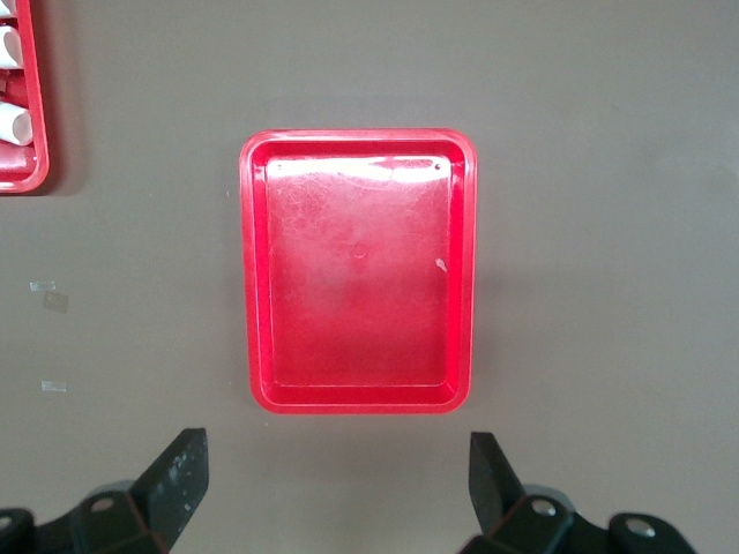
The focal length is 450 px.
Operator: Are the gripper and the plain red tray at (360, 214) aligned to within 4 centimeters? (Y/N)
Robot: N
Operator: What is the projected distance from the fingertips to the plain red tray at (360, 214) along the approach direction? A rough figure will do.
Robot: About 38 centimeters, forward only.
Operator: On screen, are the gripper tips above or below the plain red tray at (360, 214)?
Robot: The gripper tips appear below the plain red tray at (360, 214) in the photo.
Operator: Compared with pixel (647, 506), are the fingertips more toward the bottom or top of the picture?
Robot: The fingertips are nearer the top of the picture than pixel (647, 506).
